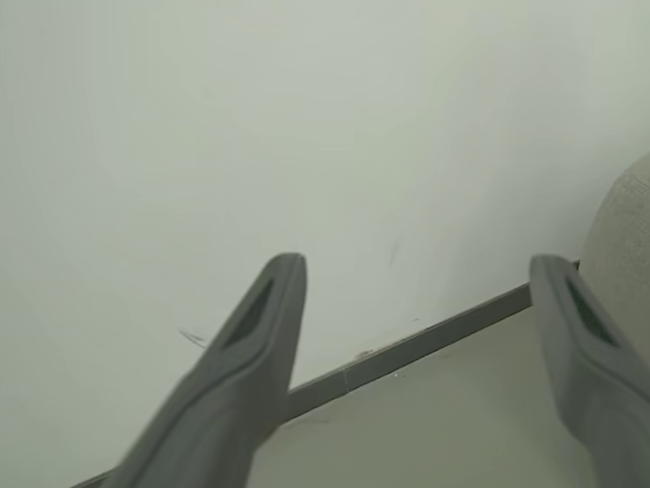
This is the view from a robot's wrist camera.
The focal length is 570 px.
Estimate depth: the point at 518,184. Answer in centimeters. Number only.
77.6

Where along the depth axis is the point at 502,112, counting from the camera in centimeters? Number only.
70.9

Work out how far the point at 233,384 is from the camera's viewpoint. Answer in centimeters. Number only.
7.8

Give me the direct distance from the point at 440,150 to the point at 142,121. Answer in centimeters. Number only.
34.5

From this vantage point, how far off is the point at 146,466 in centimeters? Number only.
6.7

What is the distance between the camera and the point at 498,196 in centimeters? Number only.
77.2

I want the depth gap: how far behind the point at 142,121 is the point at 440,150 in centimeters? Number only.
12.8

Work out how far the point at 498,196 is from the point at 518,184. Answer in centimeters. Number only.
3.7

